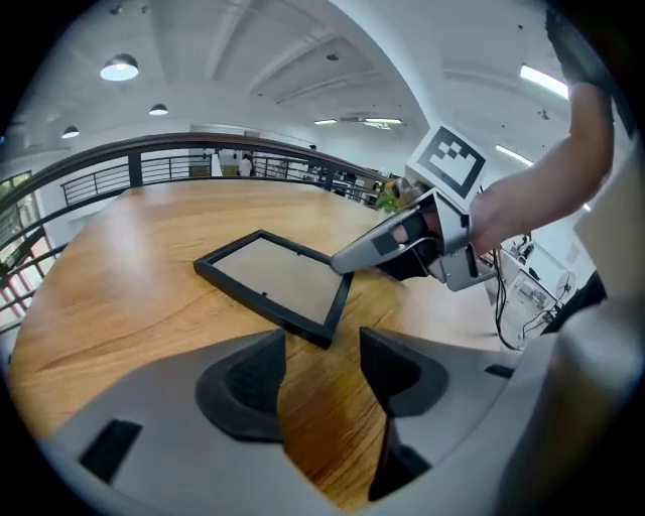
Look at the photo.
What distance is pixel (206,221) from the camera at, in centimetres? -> 23.4 centimetres
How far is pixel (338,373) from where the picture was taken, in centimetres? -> 9.0 centimetres
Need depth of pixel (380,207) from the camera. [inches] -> 13.5 inches
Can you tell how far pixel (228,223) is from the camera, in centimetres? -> 24.6 centimetres
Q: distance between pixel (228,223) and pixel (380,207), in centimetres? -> 33.0 centimetres
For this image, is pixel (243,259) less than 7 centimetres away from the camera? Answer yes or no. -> No
